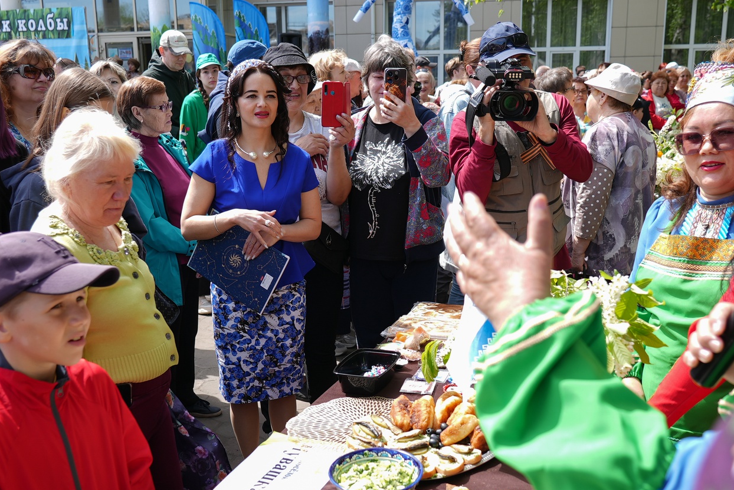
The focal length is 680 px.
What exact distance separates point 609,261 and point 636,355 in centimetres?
270

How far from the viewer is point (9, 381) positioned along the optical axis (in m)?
1.71

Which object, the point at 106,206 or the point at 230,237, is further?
the point at 230,237

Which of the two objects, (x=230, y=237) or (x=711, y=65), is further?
(x=230, y=237)

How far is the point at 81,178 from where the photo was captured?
237 centimetres

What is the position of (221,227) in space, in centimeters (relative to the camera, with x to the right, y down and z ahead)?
(-71, -8, 333)

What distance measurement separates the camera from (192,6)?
1041 centimetres

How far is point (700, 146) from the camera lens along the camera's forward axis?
2.14 meters

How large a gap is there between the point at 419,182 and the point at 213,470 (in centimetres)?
209

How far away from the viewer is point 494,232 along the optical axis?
102cm

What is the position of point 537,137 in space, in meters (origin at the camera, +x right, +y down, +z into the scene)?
(0.89, -0.55, 3.58)

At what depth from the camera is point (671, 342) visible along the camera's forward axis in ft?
6.79

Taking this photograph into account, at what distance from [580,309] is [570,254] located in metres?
4.03

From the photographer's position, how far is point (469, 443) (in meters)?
2.26

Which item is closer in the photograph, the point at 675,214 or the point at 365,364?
the point at 675,214

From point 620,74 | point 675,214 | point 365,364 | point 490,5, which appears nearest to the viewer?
point 675,214

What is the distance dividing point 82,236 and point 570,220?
11.6ft

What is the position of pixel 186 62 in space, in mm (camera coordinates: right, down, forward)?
(-2040, -2048, 7802)

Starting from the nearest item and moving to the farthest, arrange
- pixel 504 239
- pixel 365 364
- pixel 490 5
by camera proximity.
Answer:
pixel 504 239
pixel 365 364
pixel 490 5

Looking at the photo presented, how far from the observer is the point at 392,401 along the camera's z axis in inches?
101

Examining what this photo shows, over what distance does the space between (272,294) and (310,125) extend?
1.45 m

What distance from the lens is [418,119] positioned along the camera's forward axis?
3977 millimetres

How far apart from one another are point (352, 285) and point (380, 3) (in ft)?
47.6
